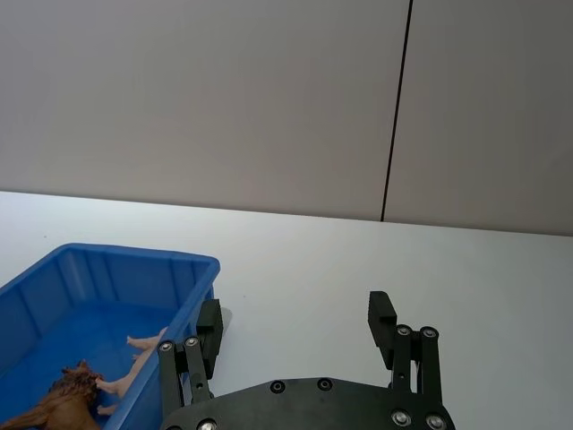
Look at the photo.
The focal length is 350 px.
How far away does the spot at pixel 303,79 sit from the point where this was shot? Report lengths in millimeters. About 493 mm.
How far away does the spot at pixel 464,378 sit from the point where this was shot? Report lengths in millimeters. About 313 mm.
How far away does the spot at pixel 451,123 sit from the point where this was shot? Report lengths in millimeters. About 489 mm.
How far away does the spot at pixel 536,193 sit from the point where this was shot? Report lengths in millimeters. About 516 mm.
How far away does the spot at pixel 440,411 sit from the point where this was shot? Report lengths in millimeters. About 102 mm.
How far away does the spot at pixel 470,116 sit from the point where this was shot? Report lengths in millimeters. About 481 mm.
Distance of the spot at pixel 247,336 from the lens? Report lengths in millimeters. About 355 mm.
